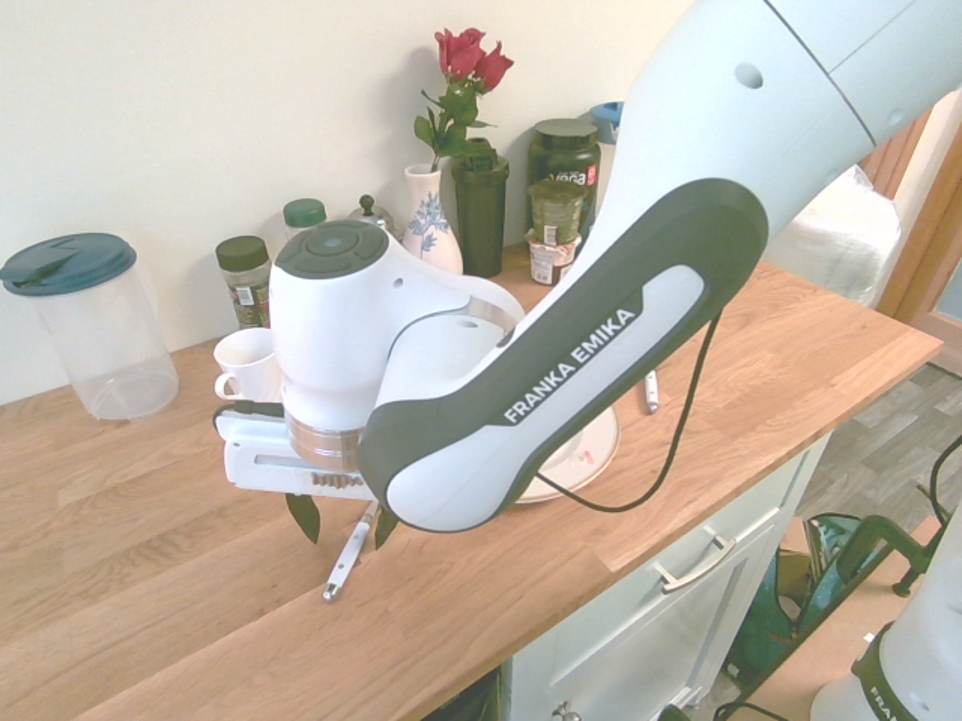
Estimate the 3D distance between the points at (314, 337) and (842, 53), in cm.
29.5
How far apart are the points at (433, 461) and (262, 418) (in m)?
0.224
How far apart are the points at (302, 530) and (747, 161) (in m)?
0.495
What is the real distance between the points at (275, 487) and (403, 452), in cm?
25.0
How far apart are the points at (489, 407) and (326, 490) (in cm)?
27.3
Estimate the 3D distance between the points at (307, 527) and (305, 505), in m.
0.038
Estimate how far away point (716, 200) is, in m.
0.240
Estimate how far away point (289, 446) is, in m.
0.472
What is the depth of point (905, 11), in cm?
21.8
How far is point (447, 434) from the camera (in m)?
0.300
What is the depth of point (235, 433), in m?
0.468
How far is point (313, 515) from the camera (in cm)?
56.5
